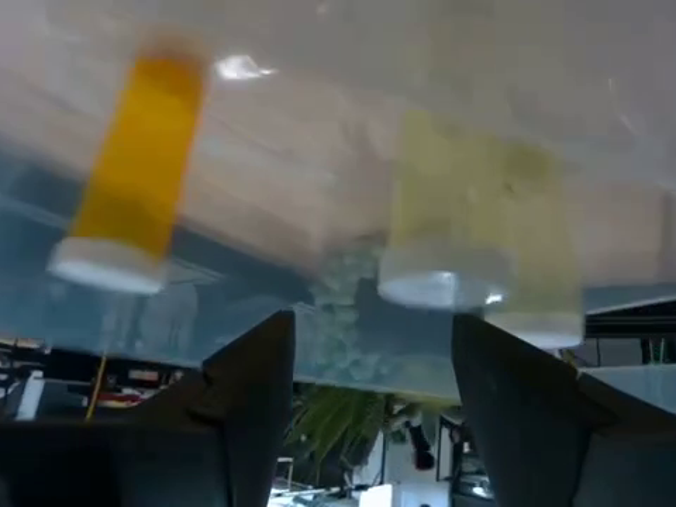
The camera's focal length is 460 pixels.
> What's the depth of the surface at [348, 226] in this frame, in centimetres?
23.0 centimetres
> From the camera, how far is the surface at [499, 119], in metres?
0.139 metres
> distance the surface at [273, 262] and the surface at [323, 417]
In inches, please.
4.1 inches
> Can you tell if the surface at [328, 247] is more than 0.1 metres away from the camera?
yes
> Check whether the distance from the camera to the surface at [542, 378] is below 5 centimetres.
no
